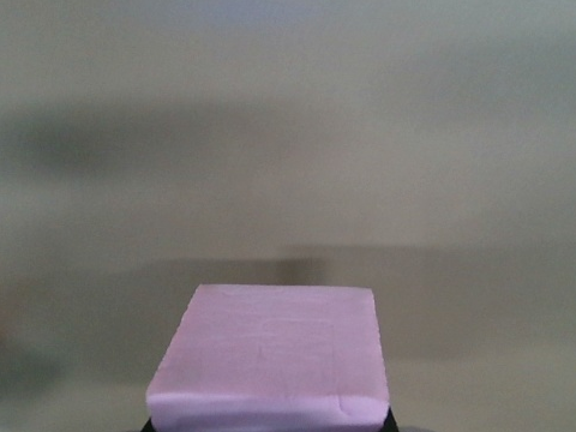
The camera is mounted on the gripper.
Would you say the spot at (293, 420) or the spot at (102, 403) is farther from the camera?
The spot at (102, 403).
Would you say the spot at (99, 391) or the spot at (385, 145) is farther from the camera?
The spot at (99, 391).
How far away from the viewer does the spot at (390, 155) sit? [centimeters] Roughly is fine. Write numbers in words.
Twenty centimetres.
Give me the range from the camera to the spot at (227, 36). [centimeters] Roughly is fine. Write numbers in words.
Eighteen centimetres.
